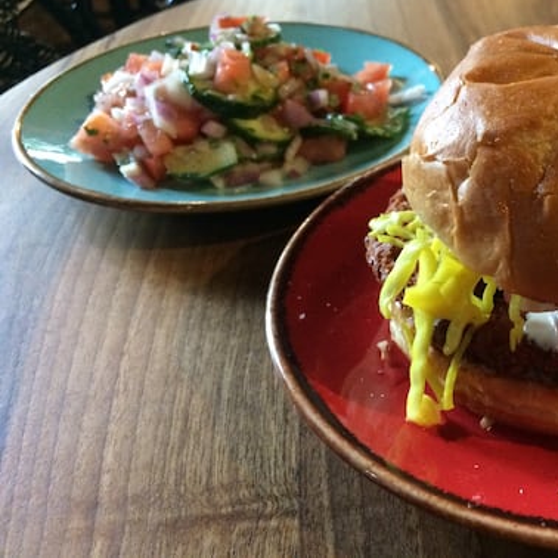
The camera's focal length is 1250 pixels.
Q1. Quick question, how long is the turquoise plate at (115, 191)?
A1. about 6.8in

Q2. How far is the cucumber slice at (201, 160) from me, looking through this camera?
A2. about 19.5in

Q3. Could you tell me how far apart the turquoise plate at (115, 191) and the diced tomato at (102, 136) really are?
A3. about 1.6in

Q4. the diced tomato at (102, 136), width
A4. about 0.8in

